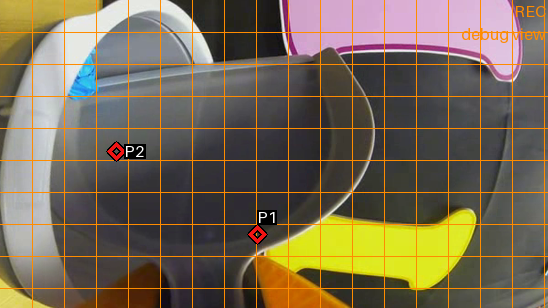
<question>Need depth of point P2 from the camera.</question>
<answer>about 0.160 m</answer>
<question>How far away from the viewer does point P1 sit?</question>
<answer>about 0.151 m</answer>
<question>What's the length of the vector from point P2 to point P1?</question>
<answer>about 0.101 m</answer>
